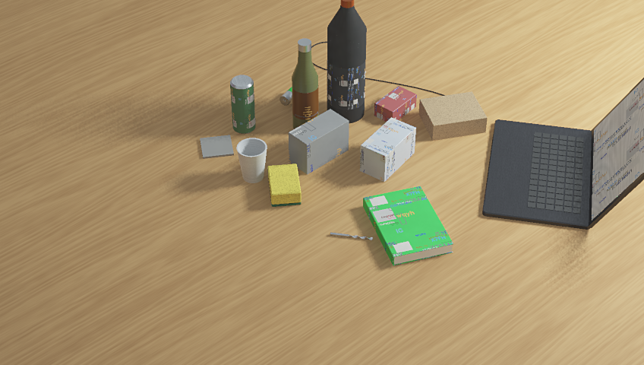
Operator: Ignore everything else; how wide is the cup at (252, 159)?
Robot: Approx. 0.06 metres
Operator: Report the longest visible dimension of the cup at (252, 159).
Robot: Approx. 0.10 metres
